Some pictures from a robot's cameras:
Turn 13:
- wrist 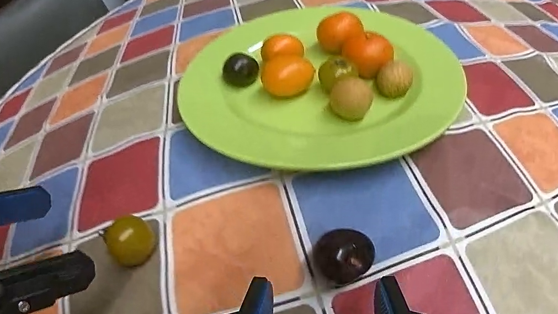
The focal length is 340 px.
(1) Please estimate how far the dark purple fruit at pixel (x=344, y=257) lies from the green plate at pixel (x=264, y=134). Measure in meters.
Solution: About 0.100 metres.
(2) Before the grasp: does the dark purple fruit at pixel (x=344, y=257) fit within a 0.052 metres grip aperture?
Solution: Yes
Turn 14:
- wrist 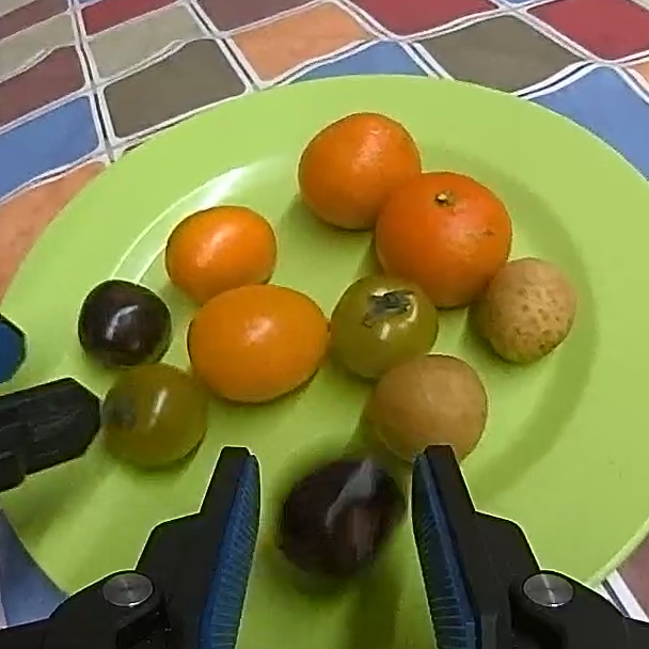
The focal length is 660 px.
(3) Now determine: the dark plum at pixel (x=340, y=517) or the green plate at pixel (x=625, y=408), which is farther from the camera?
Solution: I think the green plate.
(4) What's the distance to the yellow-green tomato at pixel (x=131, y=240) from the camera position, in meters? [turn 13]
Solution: Around 0.156 metres.
